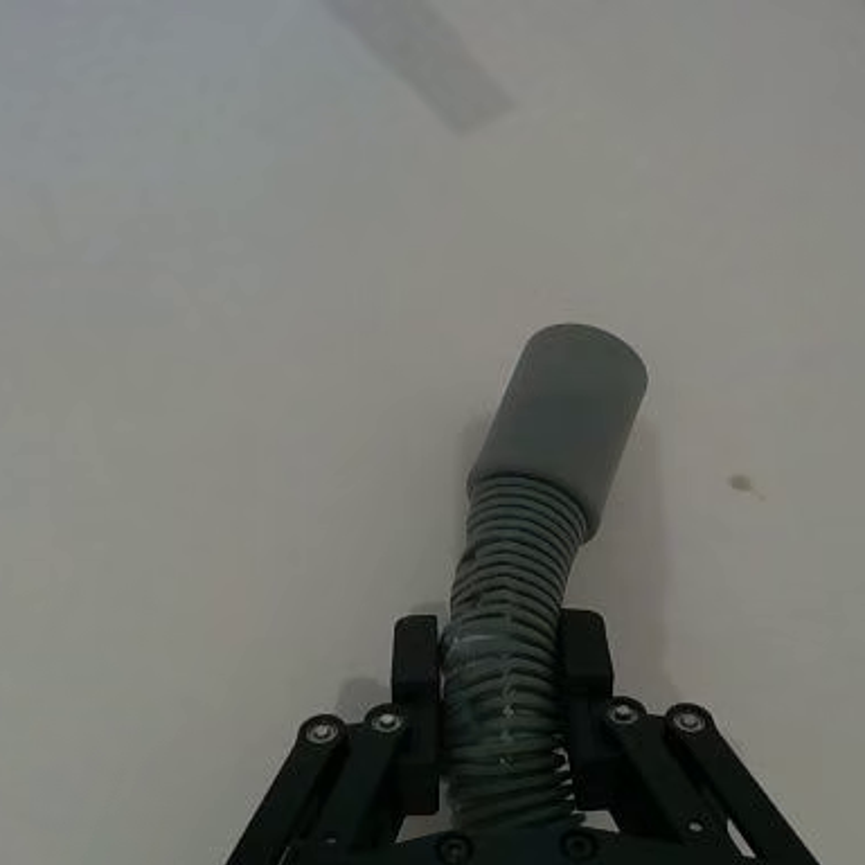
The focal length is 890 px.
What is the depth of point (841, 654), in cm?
19.9
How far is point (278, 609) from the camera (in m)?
0.184
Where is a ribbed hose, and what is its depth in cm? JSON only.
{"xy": [523, 523], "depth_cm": 17.3}
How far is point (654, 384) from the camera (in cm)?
21.9
